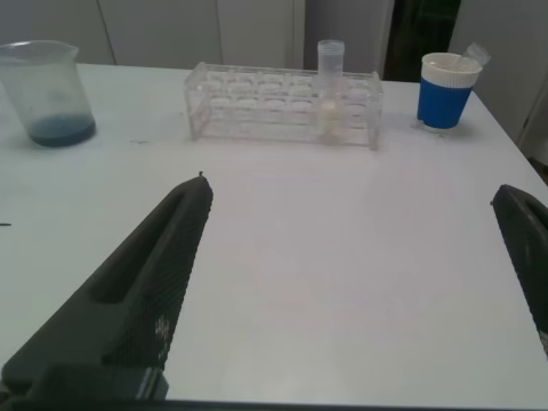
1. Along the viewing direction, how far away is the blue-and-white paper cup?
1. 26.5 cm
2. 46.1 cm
2. 46.1 cm
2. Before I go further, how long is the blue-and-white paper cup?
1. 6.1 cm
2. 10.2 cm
2. 10.2 cm
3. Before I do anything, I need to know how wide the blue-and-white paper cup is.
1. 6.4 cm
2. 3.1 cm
1. 6.4 cm
